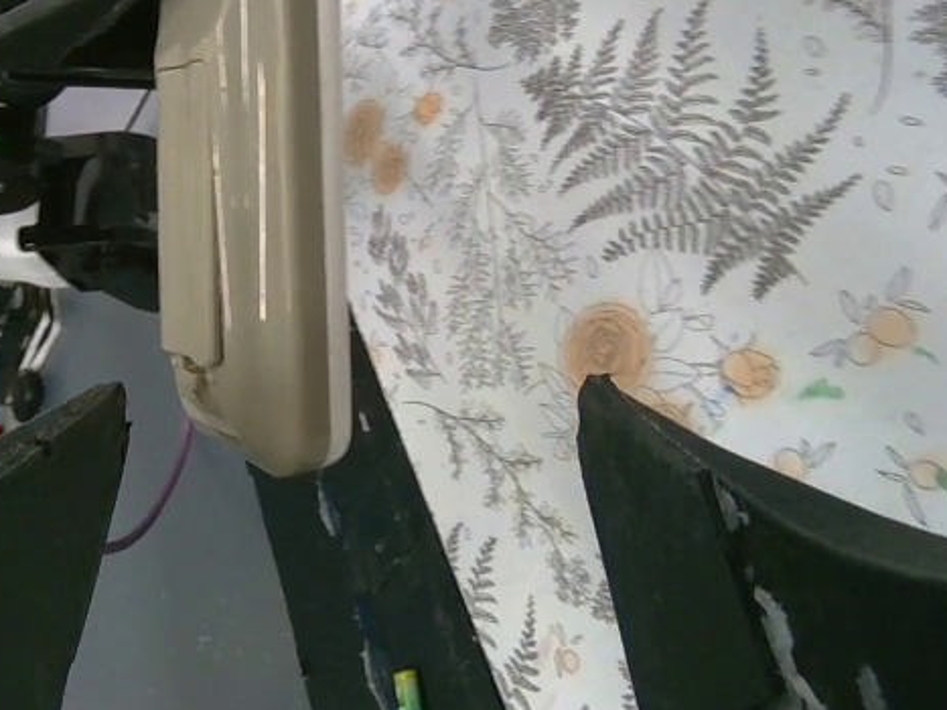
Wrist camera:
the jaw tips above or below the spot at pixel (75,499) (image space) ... above
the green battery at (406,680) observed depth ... 35.4 cm
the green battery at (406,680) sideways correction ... 2.2 cm right
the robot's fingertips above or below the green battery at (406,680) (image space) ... above
